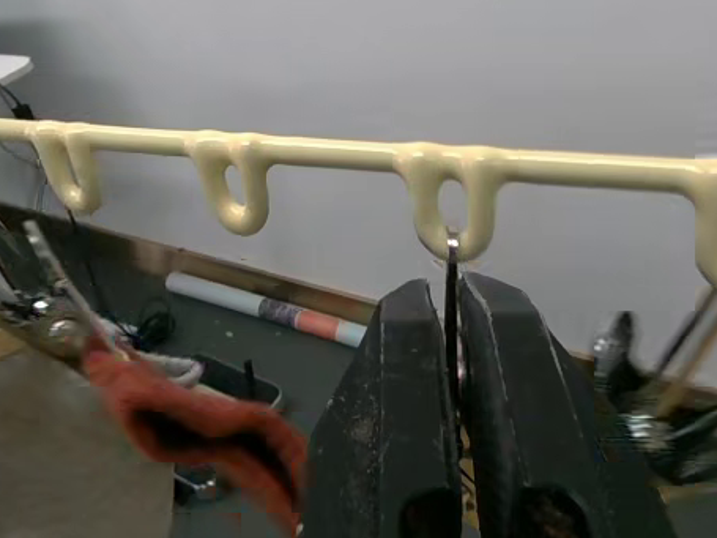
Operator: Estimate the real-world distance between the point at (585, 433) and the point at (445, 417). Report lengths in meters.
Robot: 0.015 meters
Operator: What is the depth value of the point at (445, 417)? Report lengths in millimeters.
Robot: 67 millimeters
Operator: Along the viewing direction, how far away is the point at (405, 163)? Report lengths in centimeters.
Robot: 11.3 centimeters
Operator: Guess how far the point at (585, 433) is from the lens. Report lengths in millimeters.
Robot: 65 millimeters
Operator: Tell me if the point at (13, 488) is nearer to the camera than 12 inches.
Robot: Yep
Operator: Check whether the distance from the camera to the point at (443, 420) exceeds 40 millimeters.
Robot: Yep
